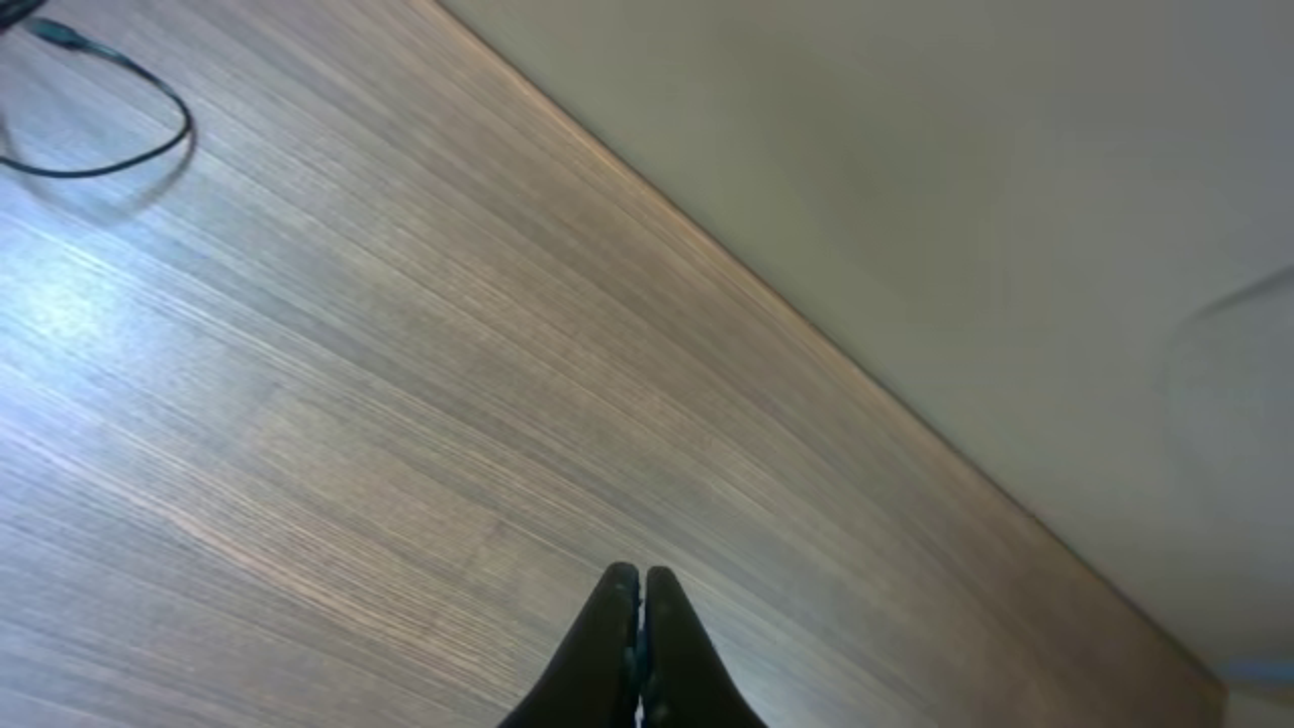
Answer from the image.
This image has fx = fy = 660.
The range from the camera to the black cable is 37.5 centimeters.
